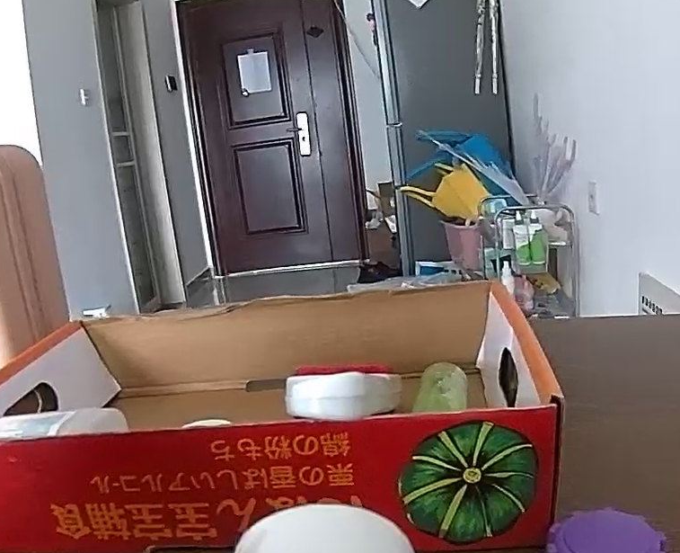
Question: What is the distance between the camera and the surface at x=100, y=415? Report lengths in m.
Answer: 0.31 meters or so.

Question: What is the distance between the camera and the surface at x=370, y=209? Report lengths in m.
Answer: 4.80 meters or so.

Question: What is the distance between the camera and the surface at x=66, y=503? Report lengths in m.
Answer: 0.29 meters or so.

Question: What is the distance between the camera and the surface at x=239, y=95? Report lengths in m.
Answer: 4.72 meters or so.

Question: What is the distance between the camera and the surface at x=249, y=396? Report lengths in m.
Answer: 0.49 meters or so.

